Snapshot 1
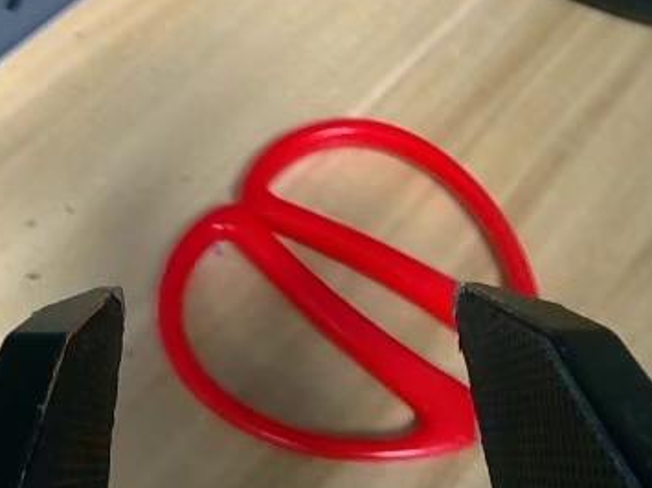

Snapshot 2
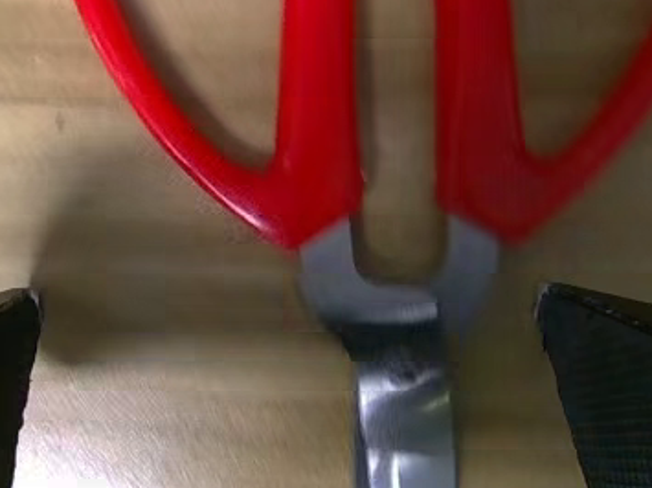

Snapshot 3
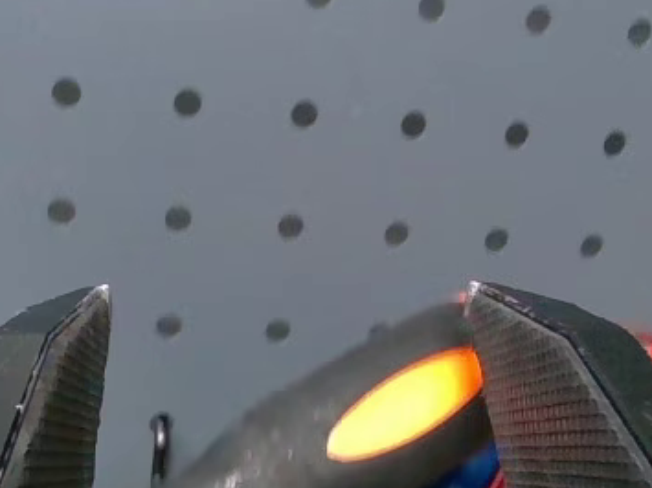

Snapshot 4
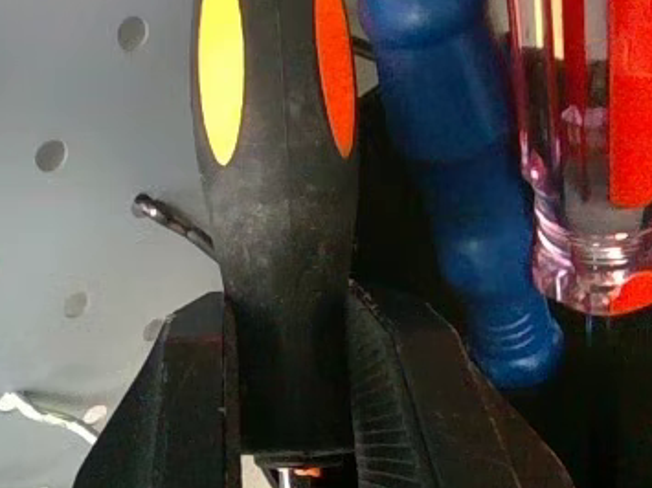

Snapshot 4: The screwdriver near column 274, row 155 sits 3.5 inches from the camera.
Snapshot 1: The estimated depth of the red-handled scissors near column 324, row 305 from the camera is 7.1 inches.
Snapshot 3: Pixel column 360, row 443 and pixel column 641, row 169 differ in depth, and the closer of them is pixel column 360, row 443.
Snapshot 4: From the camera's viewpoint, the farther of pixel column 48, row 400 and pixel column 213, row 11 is pixel column 48, row 400.
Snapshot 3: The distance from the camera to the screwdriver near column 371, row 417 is 4.0 inches.
